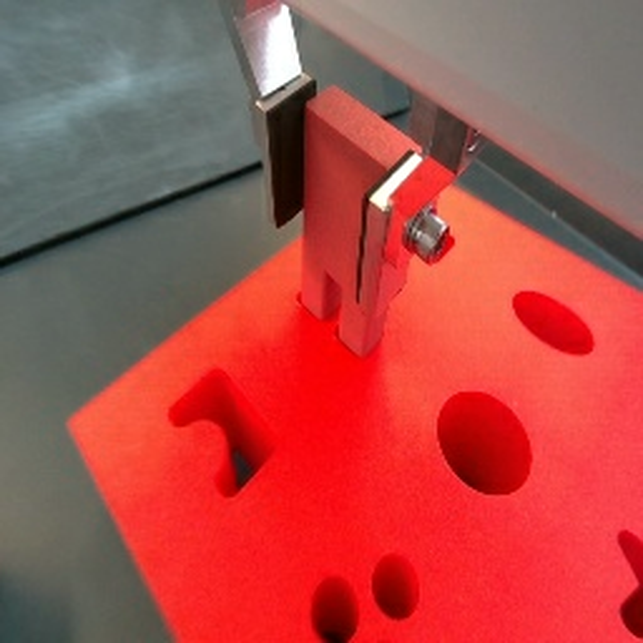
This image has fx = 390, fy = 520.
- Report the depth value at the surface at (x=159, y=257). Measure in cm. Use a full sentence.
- The estimated depth of the surface at (x=159, y=257) from the camera is 28.9 cm.
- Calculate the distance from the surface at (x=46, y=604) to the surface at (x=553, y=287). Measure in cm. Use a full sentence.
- Going straight from the surface at (x=46, y=604) to the surface at (x=553, y=287) covers 26.1 cm.
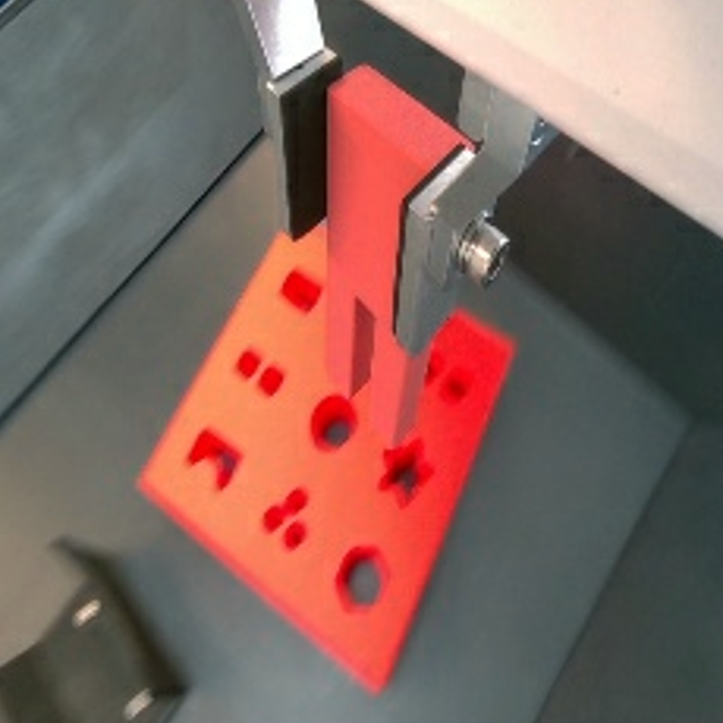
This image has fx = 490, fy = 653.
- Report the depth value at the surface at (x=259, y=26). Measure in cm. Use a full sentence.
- The estimated depth of the surface at (x=259, y=26) from the camera is 11.7 cm.
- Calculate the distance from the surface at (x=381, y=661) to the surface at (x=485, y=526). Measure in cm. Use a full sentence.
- Going straight from the surface at (x=381, y=661) to the surface at (x=485, y=526) covers 12.9 cm.
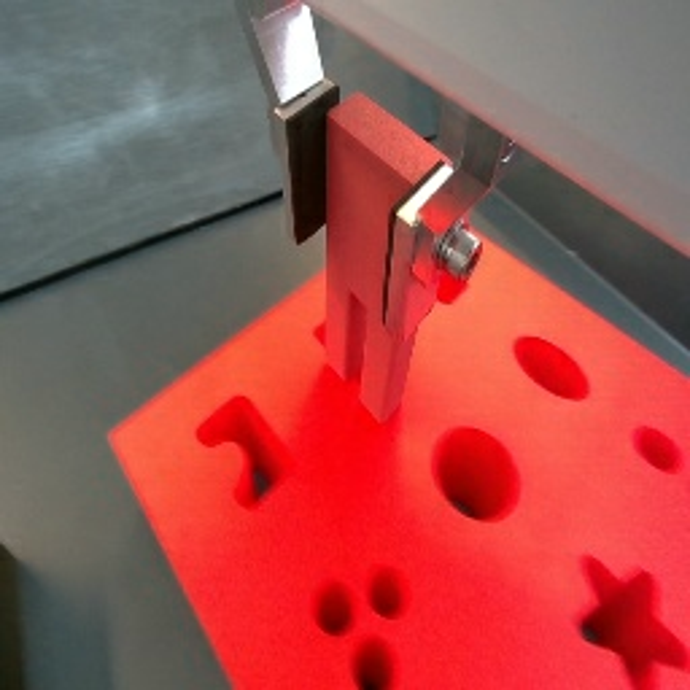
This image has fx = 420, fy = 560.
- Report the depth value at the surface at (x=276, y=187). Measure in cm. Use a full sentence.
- The estimated depth of the surface at (x=276, y=187) from the camera is 38.2 cm.
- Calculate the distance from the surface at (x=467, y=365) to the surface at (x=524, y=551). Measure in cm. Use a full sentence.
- Going straight from the surface at (x=467, y=365) to the surface at (x=524, y=551) covers 7.4 cm.
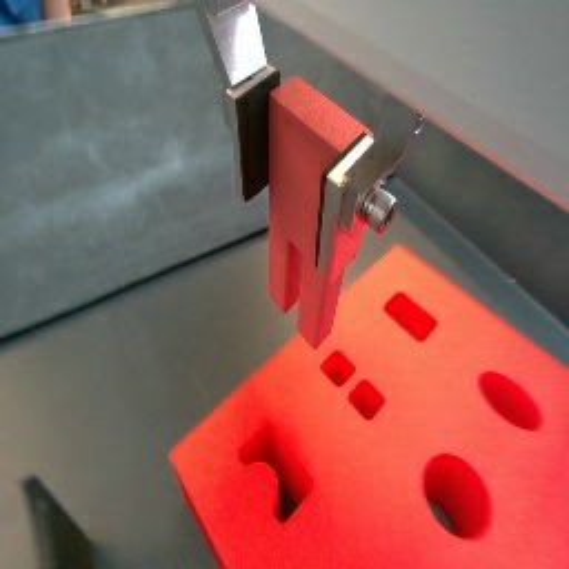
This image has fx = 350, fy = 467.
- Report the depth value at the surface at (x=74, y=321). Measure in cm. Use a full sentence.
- The estimated depth of the surface at (x=74, y=321) from the camera is 32.6 cm.
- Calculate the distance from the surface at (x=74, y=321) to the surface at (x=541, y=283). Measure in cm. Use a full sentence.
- Going straight from the surface at (x=74, y=321) to the surface at (x=541, y=283) covers 45.0 cm.
